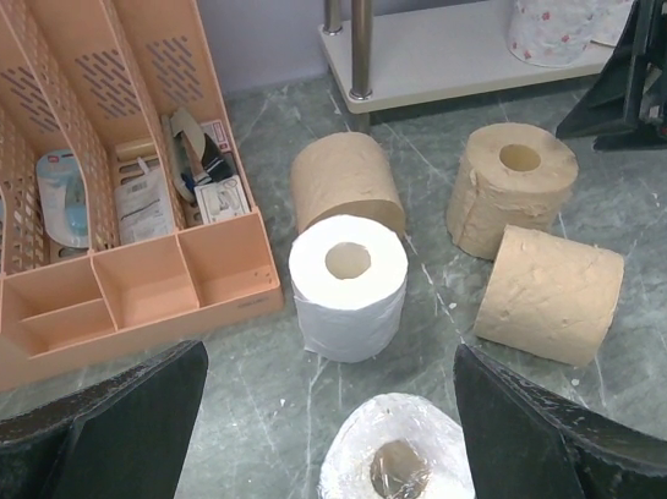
To drag the tan roll seen at (518, 171) away from the centre of the photo, which way should it be pulled, left or right?
=> right
Suppose the right side of the image were blacked out. Would the tan roll seen at (518, 171) be hidden?
=> yes
